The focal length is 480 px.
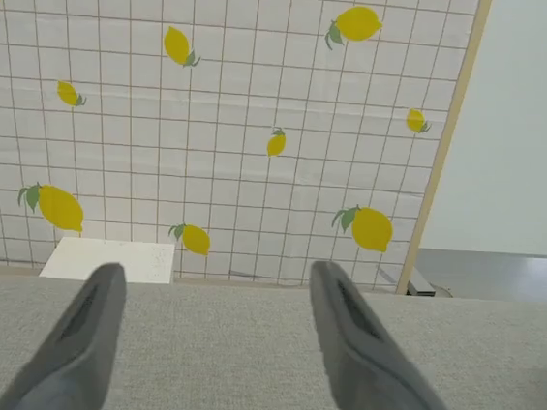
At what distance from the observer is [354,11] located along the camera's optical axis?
811 millimetres

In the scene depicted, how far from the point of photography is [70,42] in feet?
2.49

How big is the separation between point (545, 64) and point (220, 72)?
70.3 centimetres

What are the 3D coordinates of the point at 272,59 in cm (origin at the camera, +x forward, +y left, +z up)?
(81.9, 0.6, 24.1)

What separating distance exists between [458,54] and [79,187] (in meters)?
0.69

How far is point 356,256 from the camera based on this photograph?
0.99 metres

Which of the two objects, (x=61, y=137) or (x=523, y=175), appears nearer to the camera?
(x=61, y=137)

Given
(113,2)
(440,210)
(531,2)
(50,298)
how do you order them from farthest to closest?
1. (440,210)
2. (531,2)
3. (113,2)
4. (50,298)

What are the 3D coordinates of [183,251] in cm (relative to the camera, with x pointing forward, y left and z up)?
(93.6, 18.1, -9.2)

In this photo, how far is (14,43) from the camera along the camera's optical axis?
74.4 cm

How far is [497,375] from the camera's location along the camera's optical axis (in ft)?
1.12

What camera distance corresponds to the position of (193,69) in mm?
806

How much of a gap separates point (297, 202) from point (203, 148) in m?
0.21

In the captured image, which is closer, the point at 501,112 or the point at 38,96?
the point at 38,96

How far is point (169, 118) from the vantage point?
83.2 cm

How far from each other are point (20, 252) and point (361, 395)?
948 mm

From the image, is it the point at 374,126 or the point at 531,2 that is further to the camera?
the point at 531,2

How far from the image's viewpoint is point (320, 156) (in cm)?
89.6

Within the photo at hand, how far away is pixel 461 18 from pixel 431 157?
22.9cm

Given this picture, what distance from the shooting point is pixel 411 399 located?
9.5 centimetres

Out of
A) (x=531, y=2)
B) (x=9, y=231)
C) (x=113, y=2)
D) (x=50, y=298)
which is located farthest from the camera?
(x=531, y=2)

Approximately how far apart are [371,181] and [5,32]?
2.236 ft

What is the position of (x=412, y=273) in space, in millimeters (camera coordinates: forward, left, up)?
(1100, -300, -151)
